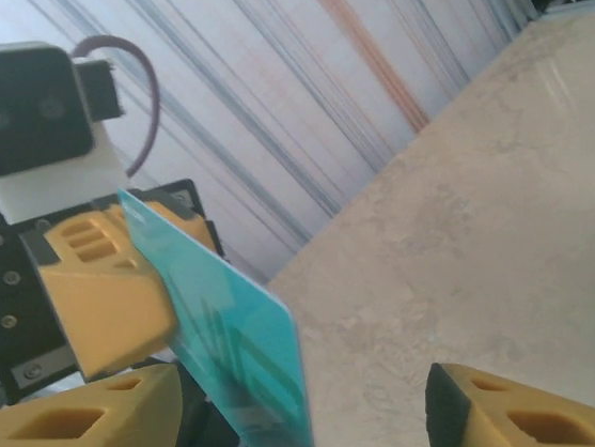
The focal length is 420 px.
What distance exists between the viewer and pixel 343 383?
1.457 ft

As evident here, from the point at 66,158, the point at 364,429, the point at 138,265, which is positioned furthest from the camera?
the point at 364,429

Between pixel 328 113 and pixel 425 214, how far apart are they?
275mm

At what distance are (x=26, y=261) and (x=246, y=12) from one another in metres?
0.586

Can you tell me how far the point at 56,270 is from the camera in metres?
0.116

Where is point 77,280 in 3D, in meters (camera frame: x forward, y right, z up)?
(0.114, -0.059, -0.015)

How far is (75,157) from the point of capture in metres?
0.168

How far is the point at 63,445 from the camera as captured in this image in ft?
0.198

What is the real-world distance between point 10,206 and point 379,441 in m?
0.341

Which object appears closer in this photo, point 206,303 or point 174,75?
point 206,303

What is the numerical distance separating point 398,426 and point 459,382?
32.7 centimetres

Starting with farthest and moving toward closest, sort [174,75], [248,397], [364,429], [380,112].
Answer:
[380,112] > [174,75] > [364,429] > [248,397]

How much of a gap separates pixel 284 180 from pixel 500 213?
0.379 metres

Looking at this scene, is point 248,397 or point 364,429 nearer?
point 248,397

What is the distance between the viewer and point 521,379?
32.0 cm

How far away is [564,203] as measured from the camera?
40.4 cm

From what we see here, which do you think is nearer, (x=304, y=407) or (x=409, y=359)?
(x=304, y=407)

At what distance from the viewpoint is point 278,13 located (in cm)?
65.2

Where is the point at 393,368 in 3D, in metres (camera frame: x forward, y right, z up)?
(0.411, 0.095, -0.143)

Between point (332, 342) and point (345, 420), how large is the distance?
0.347 ft

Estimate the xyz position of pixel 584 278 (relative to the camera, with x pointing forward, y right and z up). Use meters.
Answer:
(0.339, 0.236, -0.045)

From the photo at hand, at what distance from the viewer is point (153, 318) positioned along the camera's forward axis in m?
0.112

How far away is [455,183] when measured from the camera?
0.544m
